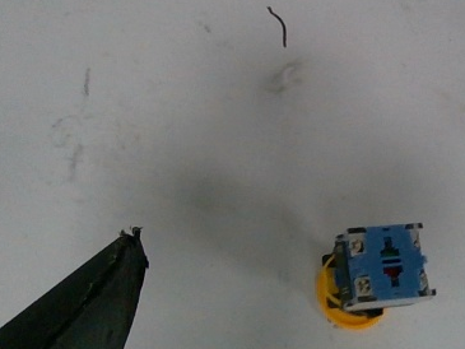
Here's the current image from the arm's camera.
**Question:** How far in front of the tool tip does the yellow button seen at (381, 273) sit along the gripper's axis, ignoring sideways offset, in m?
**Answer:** 0.067 meters

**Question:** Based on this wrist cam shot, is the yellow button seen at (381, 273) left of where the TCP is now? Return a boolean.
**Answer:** False

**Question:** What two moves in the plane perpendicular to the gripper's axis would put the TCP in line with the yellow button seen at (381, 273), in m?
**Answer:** Right by 0.024 meters / down by 0.078 meters

